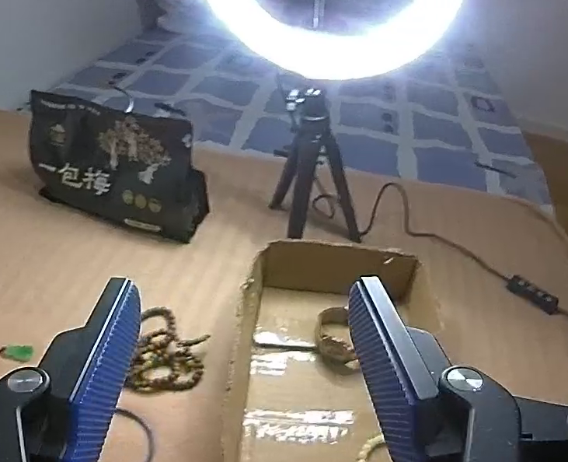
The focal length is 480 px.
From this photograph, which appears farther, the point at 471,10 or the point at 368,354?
the point at 471,10

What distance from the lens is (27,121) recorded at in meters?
0.725

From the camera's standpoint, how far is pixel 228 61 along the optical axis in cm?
106.2

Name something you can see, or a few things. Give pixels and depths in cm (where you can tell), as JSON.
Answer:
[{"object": "box", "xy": [254, 339]}, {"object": "pendant", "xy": [17, 351], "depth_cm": 40.0}]

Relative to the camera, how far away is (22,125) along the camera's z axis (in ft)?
2.341

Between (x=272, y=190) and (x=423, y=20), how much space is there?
342 millimetres

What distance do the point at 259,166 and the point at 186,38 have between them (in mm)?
684

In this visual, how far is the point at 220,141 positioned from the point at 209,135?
0.088ft

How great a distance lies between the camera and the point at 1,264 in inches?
19.07

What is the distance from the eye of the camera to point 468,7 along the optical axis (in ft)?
4.759

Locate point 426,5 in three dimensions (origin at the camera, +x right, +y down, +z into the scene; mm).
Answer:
(125, -186, 361)

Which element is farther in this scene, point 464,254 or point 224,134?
point 224,134

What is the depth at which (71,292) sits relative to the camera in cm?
47.2

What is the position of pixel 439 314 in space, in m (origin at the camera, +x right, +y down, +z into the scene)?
(0.142, 0.079, 0.418)

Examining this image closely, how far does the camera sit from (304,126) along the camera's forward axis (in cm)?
48.4

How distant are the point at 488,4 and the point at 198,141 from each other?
49.61 inches

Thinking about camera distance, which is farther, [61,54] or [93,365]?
[61,54]

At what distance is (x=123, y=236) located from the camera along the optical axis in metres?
0.552
